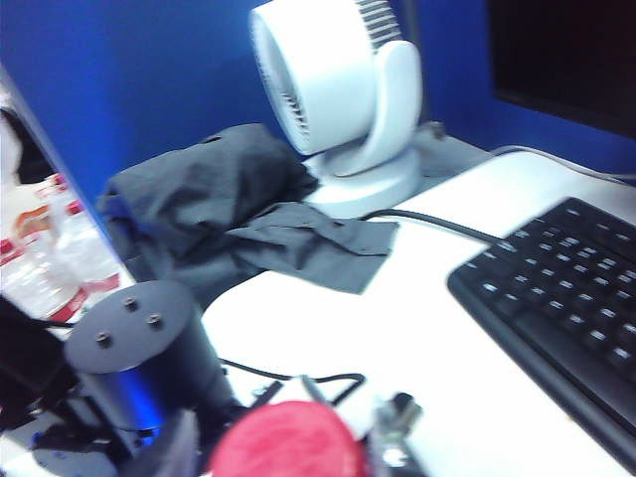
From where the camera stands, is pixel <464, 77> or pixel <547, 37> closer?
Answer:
Pixel <547, 37>, by the look of it.
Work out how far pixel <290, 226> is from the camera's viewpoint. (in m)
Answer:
About 0.504 metres.
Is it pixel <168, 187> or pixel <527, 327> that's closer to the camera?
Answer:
pixel <527, 327>
